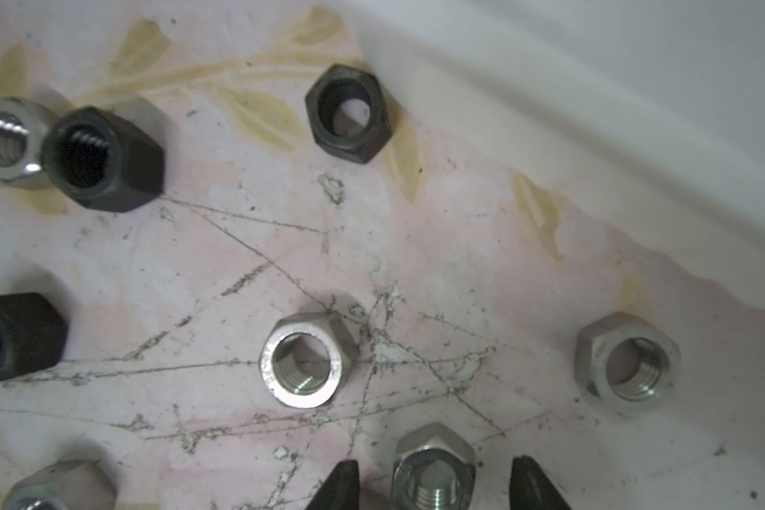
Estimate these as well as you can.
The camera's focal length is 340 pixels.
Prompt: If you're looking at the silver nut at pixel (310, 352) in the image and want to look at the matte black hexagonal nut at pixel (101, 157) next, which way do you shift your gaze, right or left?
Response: left

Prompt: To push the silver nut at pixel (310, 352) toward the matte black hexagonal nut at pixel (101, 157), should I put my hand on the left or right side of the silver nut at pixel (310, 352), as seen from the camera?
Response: right

